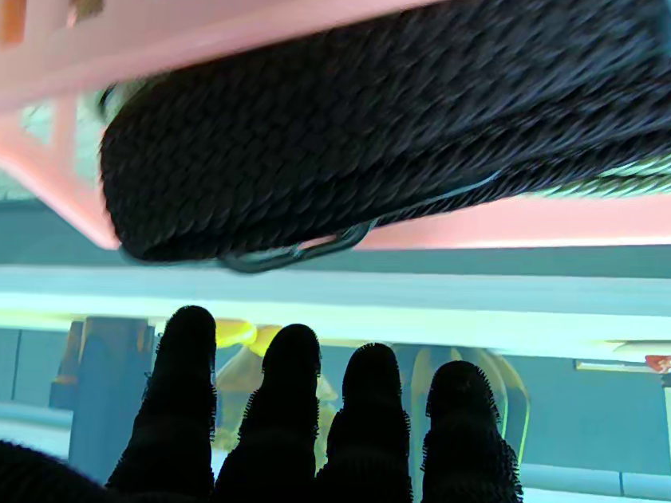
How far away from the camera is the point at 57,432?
1.364ft

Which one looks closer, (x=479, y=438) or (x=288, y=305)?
(x=479, y=438)

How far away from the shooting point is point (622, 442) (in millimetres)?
390

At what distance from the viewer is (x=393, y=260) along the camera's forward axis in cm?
42.6

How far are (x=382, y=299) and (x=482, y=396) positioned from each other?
0.998 feet

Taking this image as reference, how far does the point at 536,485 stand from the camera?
0.388 metres

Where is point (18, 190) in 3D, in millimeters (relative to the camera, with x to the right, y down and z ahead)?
(-350, -68, 432)

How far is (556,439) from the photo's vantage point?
393 mm

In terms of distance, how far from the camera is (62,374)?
426 mm

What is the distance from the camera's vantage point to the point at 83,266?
44.9cm

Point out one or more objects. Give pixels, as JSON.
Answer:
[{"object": "rolled black belt", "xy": [399, 105]}]

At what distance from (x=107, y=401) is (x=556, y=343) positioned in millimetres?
426

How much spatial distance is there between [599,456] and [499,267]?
16.8 cm

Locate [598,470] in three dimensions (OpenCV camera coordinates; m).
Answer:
(0.208, 0.177, 0.388)

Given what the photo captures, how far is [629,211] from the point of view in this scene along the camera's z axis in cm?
15.5

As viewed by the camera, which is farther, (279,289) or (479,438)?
(279,289)

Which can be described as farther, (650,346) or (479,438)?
(650,346)

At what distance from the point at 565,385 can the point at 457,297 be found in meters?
0.109
